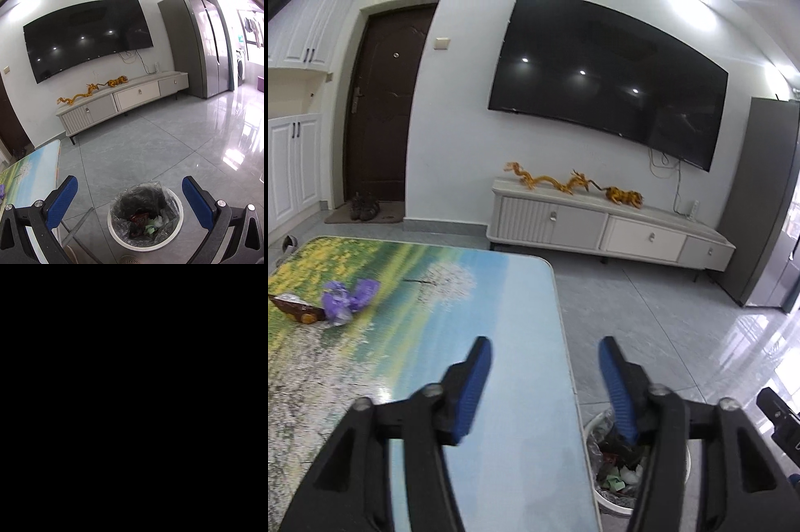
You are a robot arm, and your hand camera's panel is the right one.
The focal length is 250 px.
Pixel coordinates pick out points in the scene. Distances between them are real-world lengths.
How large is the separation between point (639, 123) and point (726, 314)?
55.13 inches

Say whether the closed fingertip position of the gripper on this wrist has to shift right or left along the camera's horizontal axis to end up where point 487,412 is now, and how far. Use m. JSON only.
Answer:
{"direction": "left", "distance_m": 0.054}

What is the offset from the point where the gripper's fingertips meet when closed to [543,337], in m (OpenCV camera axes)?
(0.007, 0.055, 0.198)

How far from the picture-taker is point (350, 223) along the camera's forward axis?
156.3 centimetres

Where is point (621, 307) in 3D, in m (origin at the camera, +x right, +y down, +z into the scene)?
(0.454, 0.211, 1.230)

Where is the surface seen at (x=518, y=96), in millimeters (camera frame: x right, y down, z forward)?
(-96, -942, 1164)

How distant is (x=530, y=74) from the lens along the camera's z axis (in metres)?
1.098

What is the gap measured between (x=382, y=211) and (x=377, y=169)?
469 mm

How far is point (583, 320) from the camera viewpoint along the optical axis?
3.586 feet

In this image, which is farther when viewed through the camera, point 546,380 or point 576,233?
point 576,233

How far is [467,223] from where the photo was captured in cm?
159.4

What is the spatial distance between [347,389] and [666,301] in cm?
152.8

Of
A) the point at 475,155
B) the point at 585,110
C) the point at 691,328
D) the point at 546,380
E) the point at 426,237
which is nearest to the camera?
the point at 546,380

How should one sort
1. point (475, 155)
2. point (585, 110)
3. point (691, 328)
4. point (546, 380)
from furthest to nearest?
1. point (475, 155)
2. point (585, 110)
3. point (691, 328)
4. point (546, 380)

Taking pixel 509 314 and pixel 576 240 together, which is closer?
pixel 509 314

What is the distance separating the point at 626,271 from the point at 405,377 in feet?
5.093

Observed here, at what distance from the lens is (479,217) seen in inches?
62.58

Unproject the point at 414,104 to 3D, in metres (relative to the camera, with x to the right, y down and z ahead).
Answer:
(-0.735, -0.992, 1.175)

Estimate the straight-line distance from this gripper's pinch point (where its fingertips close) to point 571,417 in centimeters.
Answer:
15.7

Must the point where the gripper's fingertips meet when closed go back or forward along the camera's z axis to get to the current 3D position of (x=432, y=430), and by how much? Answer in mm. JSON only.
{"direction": "back", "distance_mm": 73}

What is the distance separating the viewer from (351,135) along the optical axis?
1.659 metres

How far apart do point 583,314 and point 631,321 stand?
0.254 metres

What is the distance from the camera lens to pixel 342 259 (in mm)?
391

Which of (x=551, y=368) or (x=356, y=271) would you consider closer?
(x=551, y=368)

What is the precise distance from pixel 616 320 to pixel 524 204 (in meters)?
0.735

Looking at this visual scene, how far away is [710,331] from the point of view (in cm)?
114.7

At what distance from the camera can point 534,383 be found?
10.24 inches
